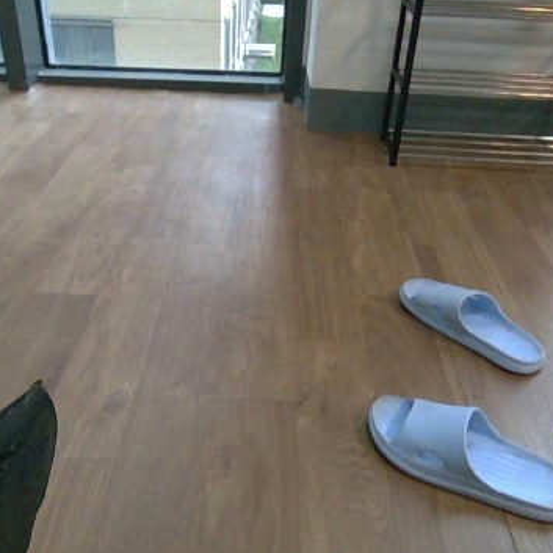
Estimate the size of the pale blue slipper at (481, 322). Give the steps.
Physical size ≈ 21.9 cm
Endpoints: (407, 281), (544, 358)
Apparent size = √((544 - 407)² + (358 - 281)²) = 157 px
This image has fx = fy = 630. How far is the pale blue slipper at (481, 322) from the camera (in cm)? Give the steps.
Depth = focal length × physical size / apparent size = 630 × 21.9 / 157 = 87.9 cm
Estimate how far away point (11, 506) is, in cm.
8.5
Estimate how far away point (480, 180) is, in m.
1.390
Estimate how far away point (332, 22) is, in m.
1.505
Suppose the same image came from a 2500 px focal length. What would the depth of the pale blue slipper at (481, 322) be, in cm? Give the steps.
Depth = focal length × physical size / apparent size = 2500 × 21.9 / 157 = 348.7 cm
